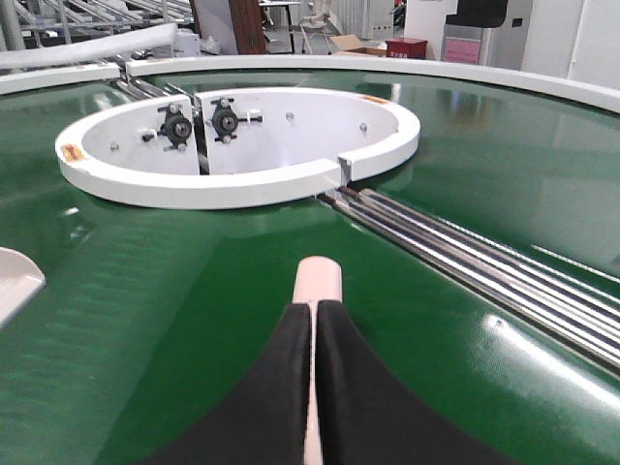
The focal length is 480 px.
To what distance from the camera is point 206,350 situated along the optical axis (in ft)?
1.33

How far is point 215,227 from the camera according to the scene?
0.60m

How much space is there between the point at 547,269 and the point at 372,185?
28.7 centimetres

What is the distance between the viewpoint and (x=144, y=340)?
1.368 ft

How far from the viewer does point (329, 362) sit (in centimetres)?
9.1

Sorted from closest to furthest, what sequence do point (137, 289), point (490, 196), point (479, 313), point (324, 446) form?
point (324, 446), point (479, 313), point (137, 289), point (490, 196)

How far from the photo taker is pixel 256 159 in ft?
3.84

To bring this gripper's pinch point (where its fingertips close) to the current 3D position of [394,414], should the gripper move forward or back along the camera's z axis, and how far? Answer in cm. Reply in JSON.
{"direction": "back", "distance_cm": 4.9}

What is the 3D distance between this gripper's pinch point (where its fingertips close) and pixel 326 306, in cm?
1.1

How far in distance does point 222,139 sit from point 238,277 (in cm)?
69.3

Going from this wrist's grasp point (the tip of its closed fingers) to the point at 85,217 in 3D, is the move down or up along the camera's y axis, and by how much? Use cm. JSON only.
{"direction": "up", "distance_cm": 3.0}

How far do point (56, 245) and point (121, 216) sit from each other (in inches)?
3.44

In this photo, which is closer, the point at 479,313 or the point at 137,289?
the point at 479,313

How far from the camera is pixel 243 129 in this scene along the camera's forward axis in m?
1.14

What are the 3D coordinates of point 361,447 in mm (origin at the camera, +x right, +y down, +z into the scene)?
(6, 29, 62)

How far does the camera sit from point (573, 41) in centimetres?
304.1

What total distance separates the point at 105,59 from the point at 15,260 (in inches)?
61.55

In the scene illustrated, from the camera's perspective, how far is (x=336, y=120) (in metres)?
1.10

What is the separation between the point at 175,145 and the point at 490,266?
0.77 m

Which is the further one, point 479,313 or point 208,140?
point 208,140

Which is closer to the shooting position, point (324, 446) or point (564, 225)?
point (324, 446)

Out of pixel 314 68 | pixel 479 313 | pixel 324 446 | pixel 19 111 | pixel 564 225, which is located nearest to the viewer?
pixel 324 446

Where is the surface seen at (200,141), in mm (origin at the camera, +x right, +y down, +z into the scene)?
(-258, -174, 1112)

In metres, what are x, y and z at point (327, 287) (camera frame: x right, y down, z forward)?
(0.013, 0.056, 0.382)

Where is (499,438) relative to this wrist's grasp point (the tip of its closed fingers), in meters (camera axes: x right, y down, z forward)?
(0.126, 0.119, 0.206)

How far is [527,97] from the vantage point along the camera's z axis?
1225 mm

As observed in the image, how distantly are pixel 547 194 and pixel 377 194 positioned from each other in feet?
0.79
